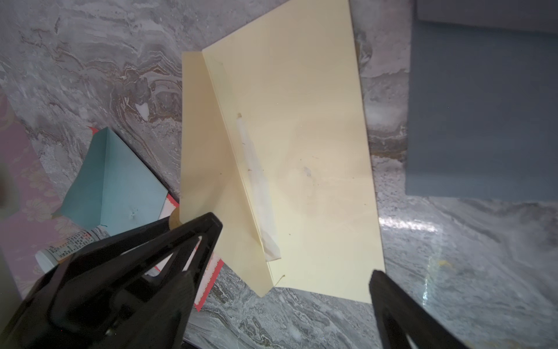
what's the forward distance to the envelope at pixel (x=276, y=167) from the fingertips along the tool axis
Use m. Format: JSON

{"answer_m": 0.087}

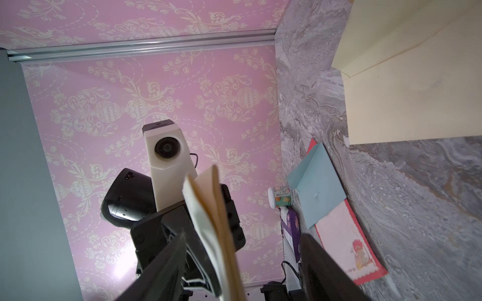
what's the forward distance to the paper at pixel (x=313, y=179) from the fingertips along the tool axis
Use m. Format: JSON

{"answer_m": 0.262}

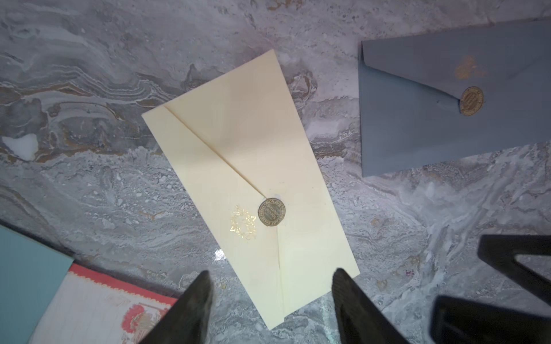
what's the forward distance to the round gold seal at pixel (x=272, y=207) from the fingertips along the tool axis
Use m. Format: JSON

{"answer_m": 0.081}

